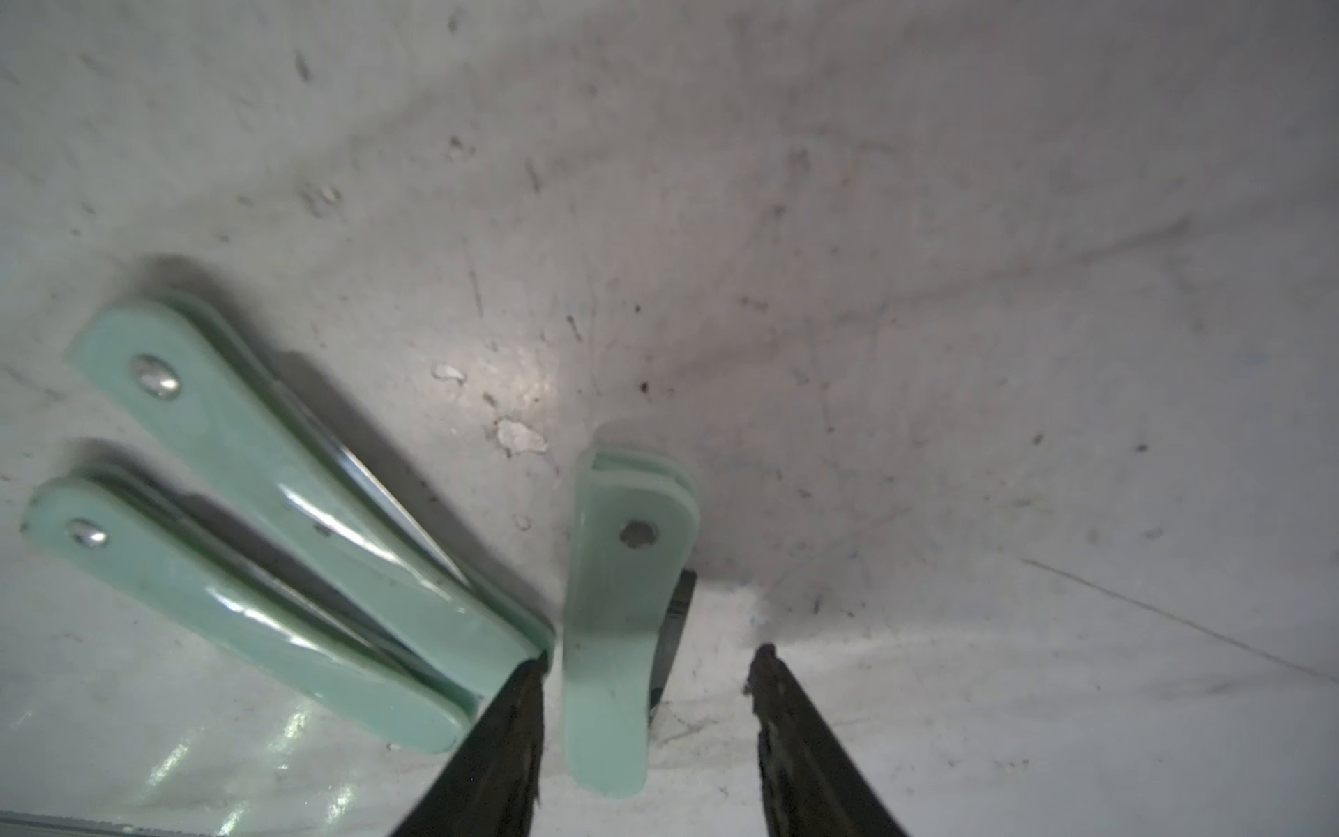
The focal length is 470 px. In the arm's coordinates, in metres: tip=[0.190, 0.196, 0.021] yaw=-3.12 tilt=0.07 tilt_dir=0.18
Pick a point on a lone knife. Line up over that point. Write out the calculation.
Lone knife: at (622, 622)
Spot straight below the gripper: (656, 673)
Error right in the image ≈ -0.007 m
Error up in the image ≈ 0.014 m
Image right, in the arm's axes = (cos(yaw), sin(yaw)) = (cos(-3.12), sin(-3.12)) = (-1.000, -0.022)
Image up, in the arm's axes = (-sin(yaw), cos(yaw)) = (0.022, -1.000)
Move = error right * image right + error up * image up = -0.007 * (-1.000, -0.022) + 0.014 * (0.022, -1.000) = (0.007, -0.014) m
New position = tip + move = (0.190, 0.196) + (0.007, -0.014) = (0.197, 0.182) m
Distance to move = sqrt(0.007^2 + (-0.014)^2) = 0.016 m
Lined up before the move (within 0.02 m)? 0.016 < 0.02, so yes
